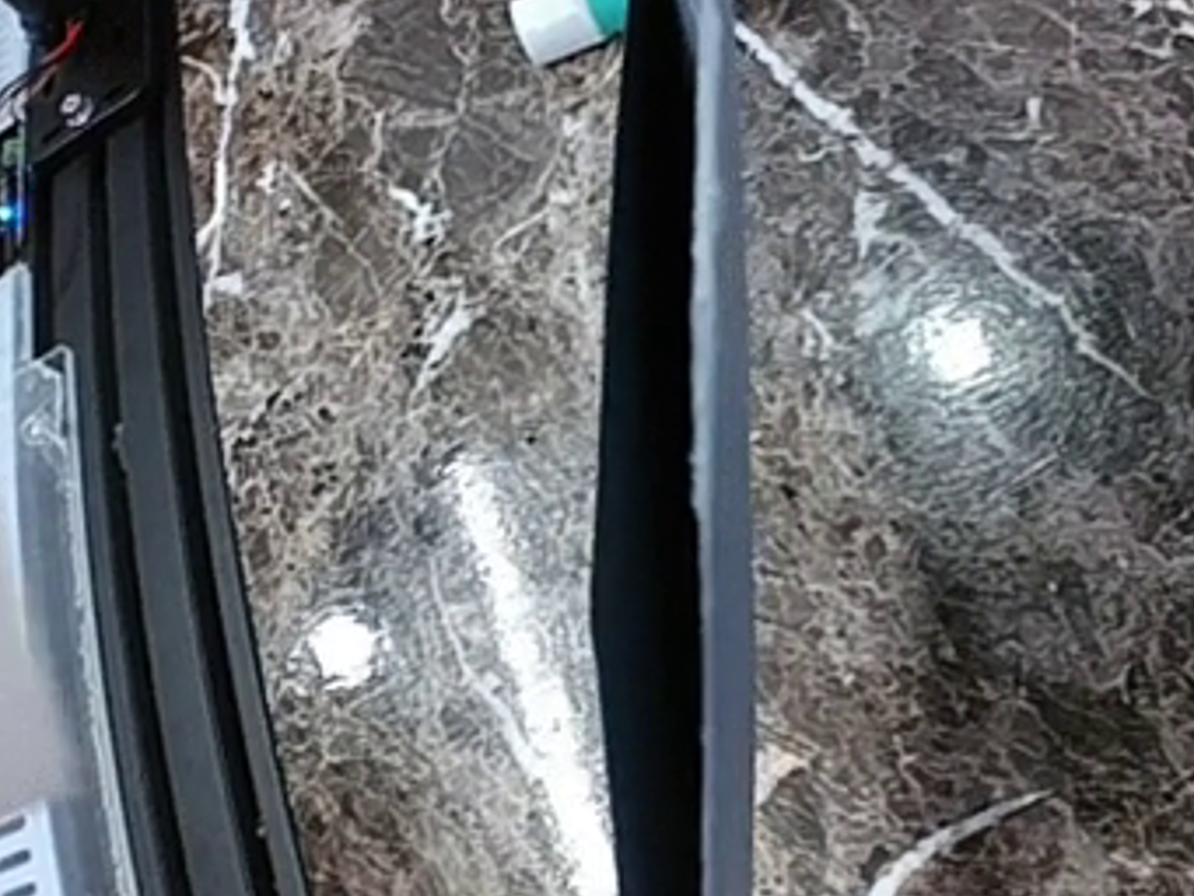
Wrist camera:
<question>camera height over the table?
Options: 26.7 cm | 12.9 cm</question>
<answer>26.7 cm</answer>
